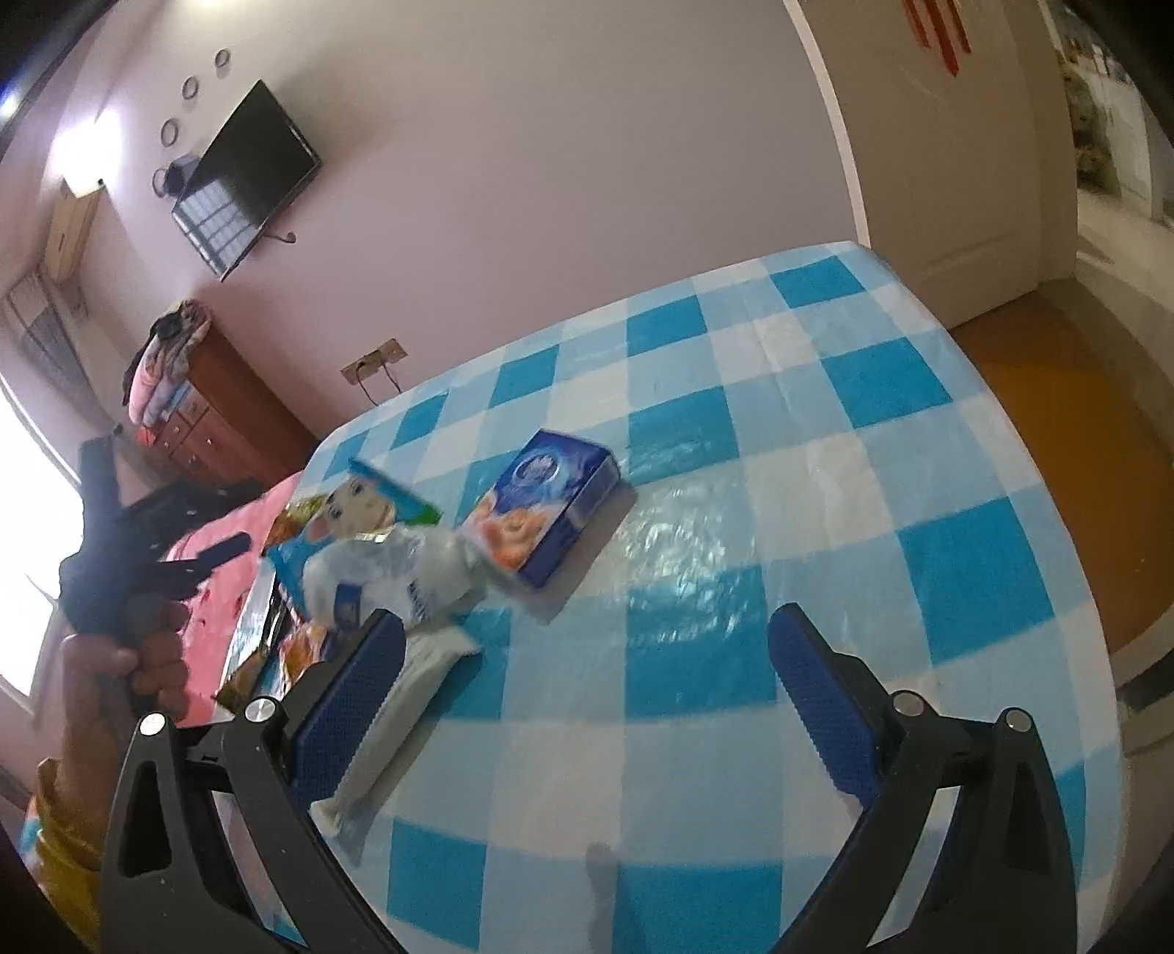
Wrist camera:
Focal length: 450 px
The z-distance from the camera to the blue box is 8.2 inches.
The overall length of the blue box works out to 2.9 inches.
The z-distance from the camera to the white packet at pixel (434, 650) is 7.7 inches.
